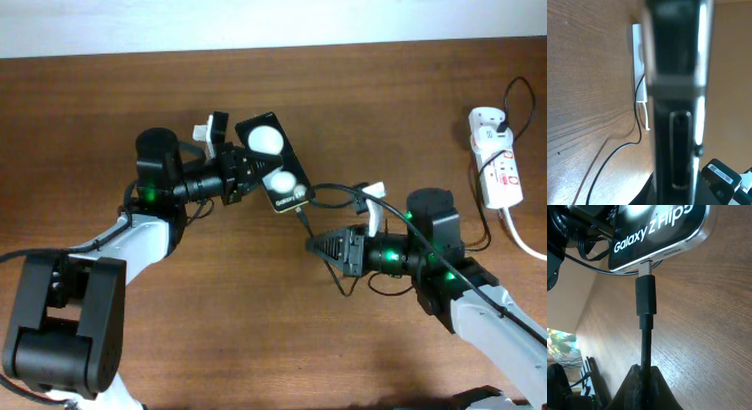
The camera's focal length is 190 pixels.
Q1. Quick check: how far is pixel <627, 59> from pixel <718, 66>?
(1) 0.834 m (2) 0.505 m
A1. (2)

Q2. Quick check: how far is pixel <550, 113> from pixel <621, 122>?
(1) 0.342 m (2) 0.194 m
A2. (2)

Q3. Quick check: how far is pixel <731, 194> from pixel <722, 172>?
(1) 0.007 m (2) 0.013 m (3) 0.004 m (4) 0.025 m
A3. (4)

Q4. Is pixel <722, 172> at a shallower depth than pixel <550, 113>?
(1) Yes (2) No
A4. (1)

Q5. Depth to pixel <621, 122>, please.
(1) 0.433 m (2) 0.657 m
A5. (1)

Q6. Say the depth of pixel <581, 158>.
(1) 0.469 m (2) 0.197 m (3) 0.304 m
A6. (3)

Q7. whats closer to the camera pixel <627, 59> or pixel <731, 194>
(1) pixel <627, 59> (2) pixel <731, 194>
A7. (2)

Q8. please estimate depth for pixel <718, 66>
(1) 3.778 m (2) 1.745 m (3) 0.372 m (4) 0.806 m
A8. (4)

